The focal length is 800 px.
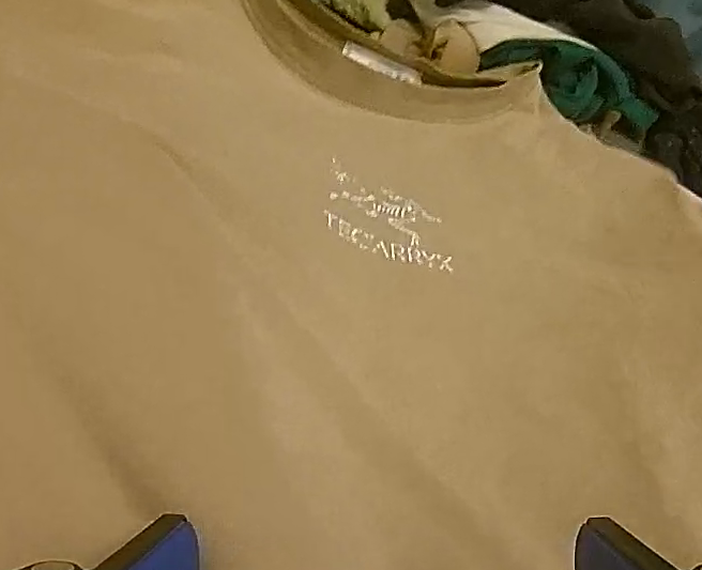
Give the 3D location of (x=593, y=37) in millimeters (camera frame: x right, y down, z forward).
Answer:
(357, -376, 1121)

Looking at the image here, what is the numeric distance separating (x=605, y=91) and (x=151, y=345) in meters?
1.072

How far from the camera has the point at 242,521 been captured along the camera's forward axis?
19.2 cm

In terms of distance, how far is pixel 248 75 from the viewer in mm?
383

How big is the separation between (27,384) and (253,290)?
0.087 m

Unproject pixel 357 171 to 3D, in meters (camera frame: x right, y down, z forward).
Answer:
(0.003, -0.053, 0.373)

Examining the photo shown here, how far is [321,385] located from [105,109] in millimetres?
142

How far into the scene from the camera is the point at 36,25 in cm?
31.8

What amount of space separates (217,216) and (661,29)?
107.4 cm

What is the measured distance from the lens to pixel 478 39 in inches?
43.29

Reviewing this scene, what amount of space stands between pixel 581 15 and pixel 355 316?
3.208 ft

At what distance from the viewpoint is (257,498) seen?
0.654 feet

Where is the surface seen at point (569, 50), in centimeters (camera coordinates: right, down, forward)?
(31.3, -34.5, 109.8)

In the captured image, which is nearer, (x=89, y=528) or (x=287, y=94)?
(x=89, y=528)

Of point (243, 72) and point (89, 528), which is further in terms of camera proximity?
point (243, 72)

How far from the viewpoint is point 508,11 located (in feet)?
3.609

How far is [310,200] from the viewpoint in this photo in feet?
1.079

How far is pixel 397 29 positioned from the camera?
117.4 centimetres

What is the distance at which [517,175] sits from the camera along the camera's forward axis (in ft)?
1.455

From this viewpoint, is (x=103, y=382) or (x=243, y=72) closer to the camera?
(x=103, y=382)

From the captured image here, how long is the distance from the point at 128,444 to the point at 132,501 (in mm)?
17
